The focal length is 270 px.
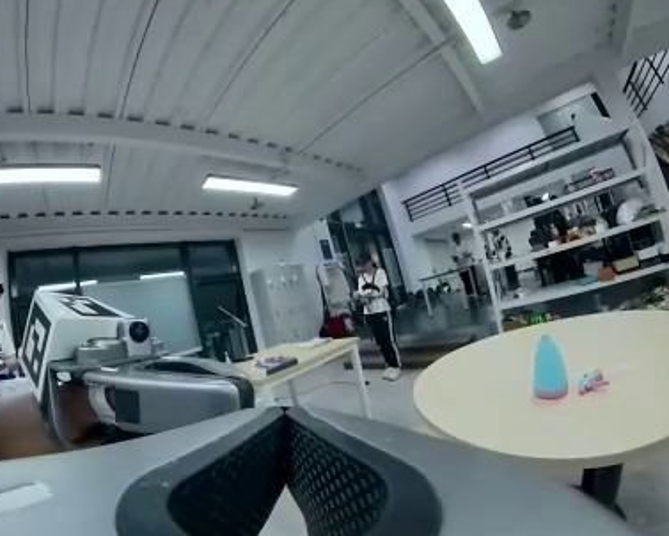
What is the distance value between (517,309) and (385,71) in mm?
2882

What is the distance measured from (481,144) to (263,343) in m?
7.636

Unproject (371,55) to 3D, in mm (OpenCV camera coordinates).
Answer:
(369, -1751, 1928)

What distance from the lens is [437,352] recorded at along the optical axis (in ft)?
11.202

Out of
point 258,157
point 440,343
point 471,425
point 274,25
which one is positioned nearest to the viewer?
point 471,425

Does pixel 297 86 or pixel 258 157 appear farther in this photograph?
pixel 258 157

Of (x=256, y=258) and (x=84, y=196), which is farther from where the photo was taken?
(x=256, y=258)

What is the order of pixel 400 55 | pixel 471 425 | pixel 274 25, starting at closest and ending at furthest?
pixel 471 425, pixel 274 25, pixel 400 55

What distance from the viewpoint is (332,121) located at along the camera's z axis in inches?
105.97

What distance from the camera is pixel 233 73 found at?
1.686 m

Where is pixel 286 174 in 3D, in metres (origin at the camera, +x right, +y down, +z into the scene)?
(-0.631, -1.286, 3.532)

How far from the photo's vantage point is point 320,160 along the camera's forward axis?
341.4 centimetres

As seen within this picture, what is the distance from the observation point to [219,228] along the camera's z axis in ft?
13.596

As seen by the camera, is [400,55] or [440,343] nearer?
[400,55]

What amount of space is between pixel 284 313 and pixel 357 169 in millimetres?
2543

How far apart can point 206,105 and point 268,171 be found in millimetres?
1444

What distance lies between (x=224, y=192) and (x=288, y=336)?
2.437 meters

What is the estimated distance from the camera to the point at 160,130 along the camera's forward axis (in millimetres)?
1854

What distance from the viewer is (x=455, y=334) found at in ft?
11.532

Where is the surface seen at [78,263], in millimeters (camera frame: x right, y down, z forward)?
(-3552, -87, 2738)

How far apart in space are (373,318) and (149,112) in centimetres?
323.8

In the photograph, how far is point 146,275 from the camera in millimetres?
3452

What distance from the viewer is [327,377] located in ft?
12.366
